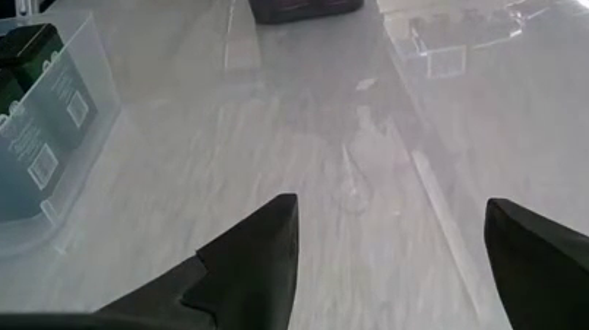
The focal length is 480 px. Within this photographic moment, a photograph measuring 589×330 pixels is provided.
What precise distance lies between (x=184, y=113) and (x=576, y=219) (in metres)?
0.309

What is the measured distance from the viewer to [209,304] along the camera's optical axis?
0.207ft

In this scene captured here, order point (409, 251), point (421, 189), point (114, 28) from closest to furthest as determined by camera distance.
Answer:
point (409, 251)
point (421, 189)
point (114, 28)

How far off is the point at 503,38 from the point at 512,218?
0.398 m

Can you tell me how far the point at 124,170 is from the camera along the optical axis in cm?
36.8

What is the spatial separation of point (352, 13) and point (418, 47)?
11.3cm

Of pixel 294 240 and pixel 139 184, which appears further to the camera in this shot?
pixel 139 184

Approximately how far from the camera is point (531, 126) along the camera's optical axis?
0.326 meters

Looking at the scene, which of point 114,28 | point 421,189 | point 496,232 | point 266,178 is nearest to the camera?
point 496,232

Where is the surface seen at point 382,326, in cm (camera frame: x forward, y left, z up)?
(23.3, -4.3, -7.8)

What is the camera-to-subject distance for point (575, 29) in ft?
1.380

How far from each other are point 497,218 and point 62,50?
1.164 feet

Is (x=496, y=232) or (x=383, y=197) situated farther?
(x=383, y=197)

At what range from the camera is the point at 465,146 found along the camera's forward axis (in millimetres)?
322

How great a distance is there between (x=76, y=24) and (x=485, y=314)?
0.377 m

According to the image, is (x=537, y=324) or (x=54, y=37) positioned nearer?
(x=537, y=324)

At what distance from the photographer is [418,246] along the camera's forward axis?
10.42 inches

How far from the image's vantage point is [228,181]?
0.337m

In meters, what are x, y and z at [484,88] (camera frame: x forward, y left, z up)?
(0.371, -0.155, 0.062)

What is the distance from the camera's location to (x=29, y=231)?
0.331m

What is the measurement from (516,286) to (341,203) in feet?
0.701

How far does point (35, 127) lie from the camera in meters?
0.334

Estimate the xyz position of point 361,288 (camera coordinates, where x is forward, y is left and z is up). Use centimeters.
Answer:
(25.1, -3.6, -6.4)
